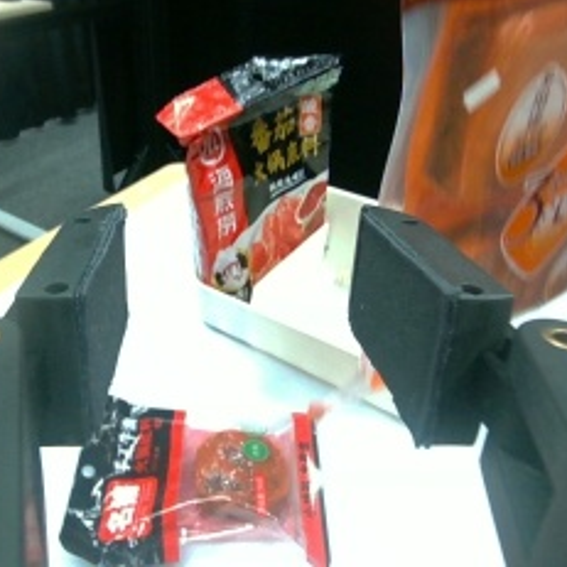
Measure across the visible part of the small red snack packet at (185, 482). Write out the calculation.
Actual size ≈ 14.8 cm
Opposite edges: (74, 482), (315, 482)
Apparent size = 315 − 74 = 241 px
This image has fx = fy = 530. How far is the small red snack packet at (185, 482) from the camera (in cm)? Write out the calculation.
Depth = focal length × actual size ÷ apparent size = 530 × 14.8 ÷ 241 = 32.5 cm
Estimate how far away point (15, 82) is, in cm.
238.5
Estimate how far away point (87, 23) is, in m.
1.408
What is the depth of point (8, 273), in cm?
55.2
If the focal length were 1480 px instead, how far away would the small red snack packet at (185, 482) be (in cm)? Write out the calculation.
Depth = focal length × actual size ÷ apparent size = 1480 × 14.8 ÷ 241 = 90.9 cm
